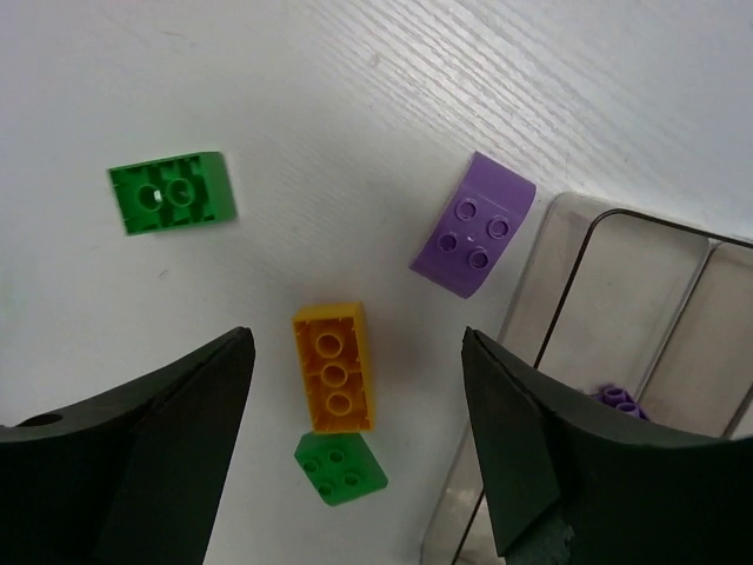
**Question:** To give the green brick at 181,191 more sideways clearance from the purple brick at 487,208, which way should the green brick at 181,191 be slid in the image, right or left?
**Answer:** left

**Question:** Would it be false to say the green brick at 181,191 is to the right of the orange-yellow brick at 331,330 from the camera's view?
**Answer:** yes

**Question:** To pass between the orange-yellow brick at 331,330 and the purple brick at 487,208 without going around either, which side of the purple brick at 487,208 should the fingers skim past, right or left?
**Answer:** left

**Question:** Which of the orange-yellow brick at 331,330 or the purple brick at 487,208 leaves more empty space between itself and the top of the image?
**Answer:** the orange-yellow brick

